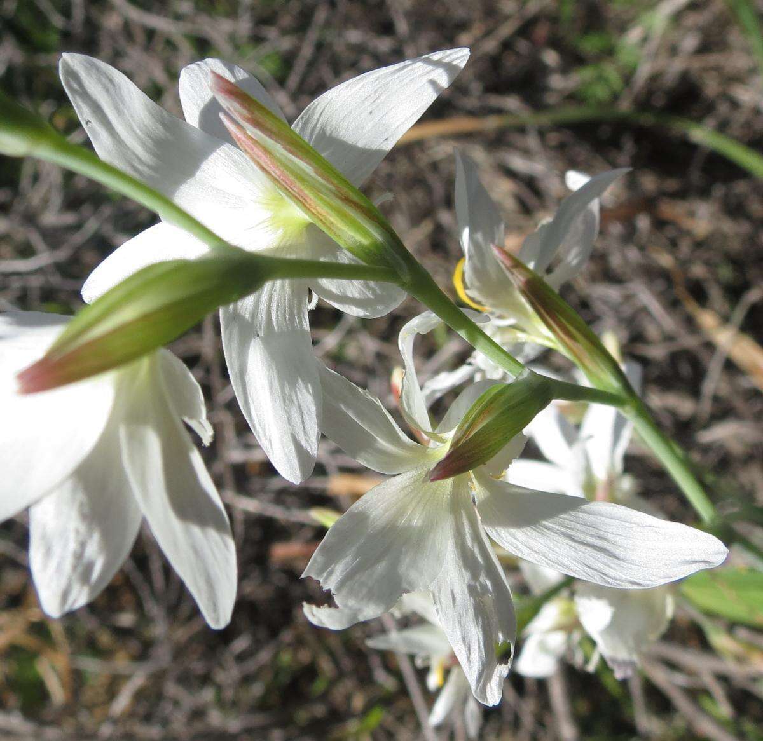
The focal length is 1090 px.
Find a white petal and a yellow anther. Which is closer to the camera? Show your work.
White petal: pixel (177, 496), depth ~ 8.9 cm
Yellow anther: pixel (462, 289), depth ~ 13.1 cm
Compare the depths: 8.9 < 13.1
Answer: white petal
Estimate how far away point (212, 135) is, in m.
0.102
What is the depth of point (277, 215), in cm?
10.5
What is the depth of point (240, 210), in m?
0.105
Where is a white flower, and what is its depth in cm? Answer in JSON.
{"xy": [255, 217], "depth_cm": 10.5}
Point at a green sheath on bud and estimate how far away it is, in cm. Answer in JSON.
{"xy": [144, 316], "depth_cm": 8.1}
